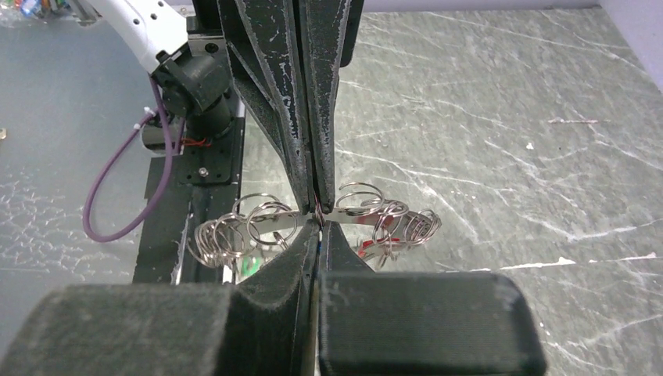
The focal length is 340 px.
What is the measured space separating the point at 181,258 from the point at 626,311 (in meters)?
0.547

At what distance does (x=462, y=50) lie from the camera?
61.2 cm

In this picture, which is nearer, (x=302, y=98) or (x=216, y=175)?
(x=302, y=98)

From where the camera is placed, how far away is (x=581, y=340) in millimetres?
391

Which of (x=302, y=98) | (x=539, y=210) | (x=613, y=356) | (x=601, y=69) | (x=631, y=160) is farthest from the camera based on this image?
(x=601, y=69)

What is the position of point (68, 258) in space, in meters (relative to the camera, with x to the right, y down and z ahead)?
(-0.333, 0.088, 0.414)

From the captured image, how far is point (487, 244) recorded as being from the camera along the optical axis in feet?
1.449

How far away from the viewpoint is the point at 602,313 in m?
0.405

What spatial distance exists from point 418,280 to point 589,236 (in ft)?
1.757

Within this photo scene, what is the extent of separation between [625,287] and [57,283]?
0.695 m

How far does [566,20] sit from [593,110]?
228 millimetres

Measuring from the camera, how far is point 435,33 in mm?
632

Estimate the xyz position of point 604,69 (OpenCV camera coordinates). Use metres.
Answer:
(0.479, -0.209, 0.601)

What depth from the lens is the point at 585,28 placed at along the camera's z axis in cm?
65.1

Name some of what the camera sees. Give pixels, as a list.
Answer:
- red key tag (362, 251)
- keyring (274, 220)
- green key tag (249, 265)

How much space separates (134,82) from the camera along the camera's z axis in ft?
1.800

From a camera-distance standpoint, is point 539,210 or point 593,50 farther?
point 593,50

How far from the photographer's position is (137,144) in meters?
0.493
